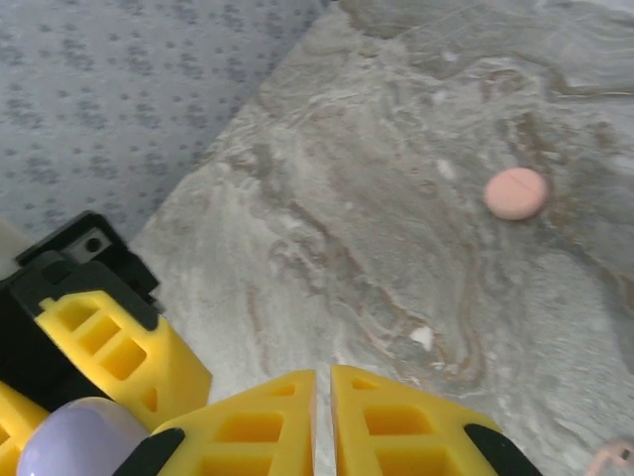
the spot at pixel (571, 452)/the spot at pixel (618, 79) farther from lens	The spot at pixel (618, 79)
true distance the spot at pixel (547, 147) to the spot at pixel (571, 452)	25.5 centimeters
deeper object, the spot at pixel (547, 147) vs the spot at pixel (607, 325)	The spot at pixel (547, 147)
